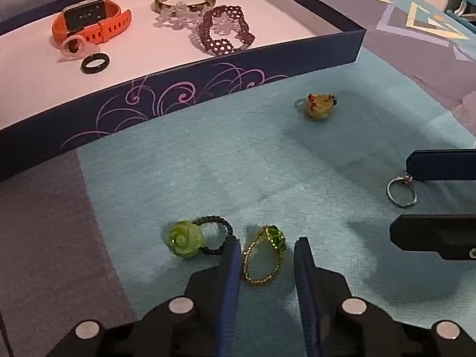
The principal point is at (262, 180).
Prompt: In cm, what is the displacement from the camera's optical center to the orange watch? Use the axes x right, y down, z forward.
Response: (-12.9, -11.6, 20.8)

Prompt: Using the camera axes x right, y down, z forward, what are the x, y, z coordinates of the green bead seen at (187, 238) in cm?
Response: (-3.2, 2.8, 12.3)

